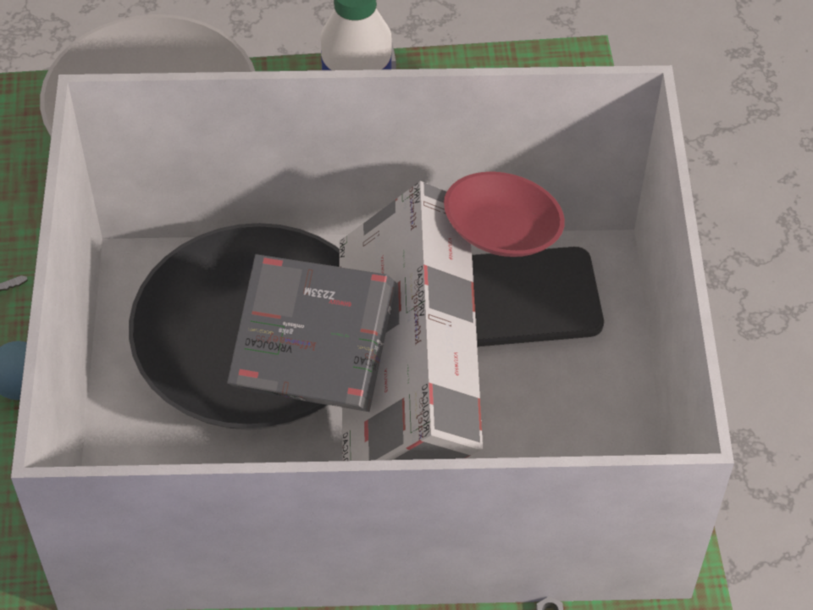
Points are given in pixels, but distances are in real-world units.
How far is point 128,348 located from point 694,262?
40.4cm

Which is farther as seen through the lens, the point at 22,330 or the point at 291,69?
the point at 291,69

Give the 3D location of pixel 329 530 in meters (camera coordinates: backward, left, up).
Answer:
(-1.024, 0.045, -0.132)

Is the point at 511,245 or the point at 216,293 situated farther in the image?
the point at 216,293

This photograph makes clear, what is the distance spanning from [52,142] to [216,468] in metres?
0.264

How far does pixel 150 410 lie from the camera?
118.6cm

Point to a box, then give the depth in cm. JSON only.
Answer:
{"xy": [418, 335], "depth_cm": 107.1}

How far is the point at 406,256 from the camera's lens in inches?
43.58

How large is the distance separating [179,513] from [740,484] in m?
1.353

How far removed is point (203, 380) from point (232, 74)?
21.1cm

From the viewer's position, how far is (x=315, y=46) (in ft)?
8.751

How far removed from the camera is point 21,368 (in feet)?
3.820

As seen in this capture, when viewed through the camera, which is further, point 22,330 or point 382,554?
point 22,330

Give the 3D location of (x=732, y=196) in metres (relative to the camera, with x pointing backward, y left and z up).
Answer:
(-2.503, -0.467, 0.154)

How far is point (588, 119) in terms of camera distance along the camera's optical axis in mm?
1177

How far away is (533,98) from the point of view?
1.159 metres

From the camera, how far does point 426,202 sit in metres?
1.114

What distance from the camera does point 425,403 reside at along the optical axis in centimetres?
104.5
